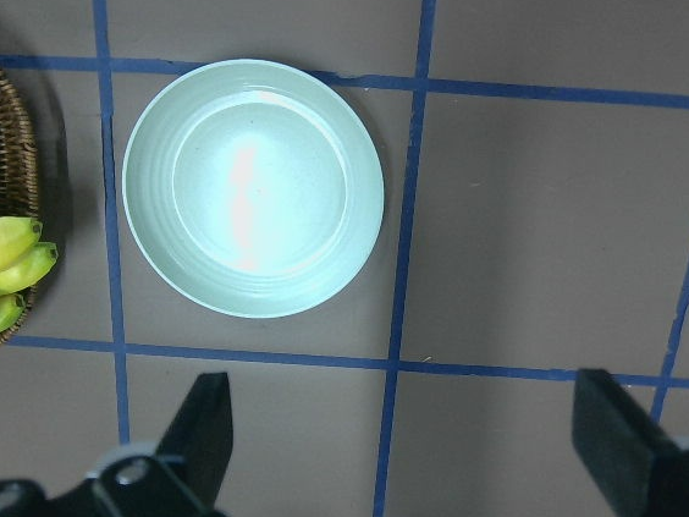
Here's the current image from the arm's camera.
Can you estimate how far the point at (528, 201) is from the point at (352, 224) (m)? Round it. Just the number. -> 0.14
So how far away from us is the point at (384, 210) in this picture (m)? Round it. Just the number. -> 0.45
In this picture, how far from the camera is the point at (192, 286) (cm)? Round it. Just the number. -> 45
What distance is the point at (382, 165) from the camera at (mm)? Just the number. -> 442
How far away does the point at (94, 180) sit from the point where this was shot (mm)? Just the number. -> 453
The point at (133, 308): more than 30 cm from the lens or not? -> Yes
